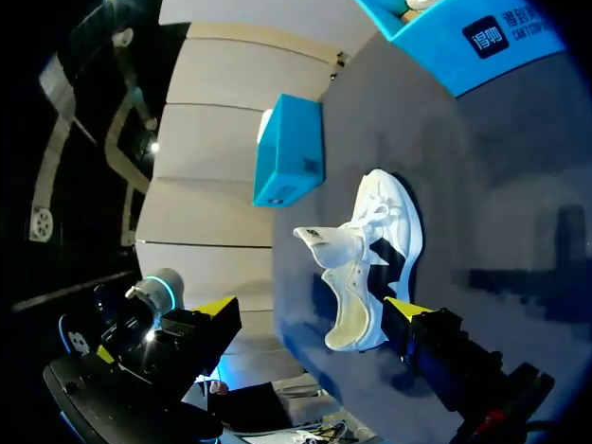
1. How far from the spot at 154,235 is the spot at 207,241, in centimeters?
Around 52.0 centimeters.
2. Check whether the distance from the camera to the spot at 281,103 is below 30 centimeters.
no
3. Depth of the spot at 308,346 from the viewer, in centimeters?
It's about 58.3 centimeters away.
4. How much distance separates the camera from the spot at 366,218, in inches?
10.1 inches from the camera.
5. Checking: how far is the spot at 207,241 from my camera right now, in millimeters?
1633 millimeters or so.
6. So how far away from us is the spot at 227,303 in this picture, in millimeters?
97 millimeters from the camera.
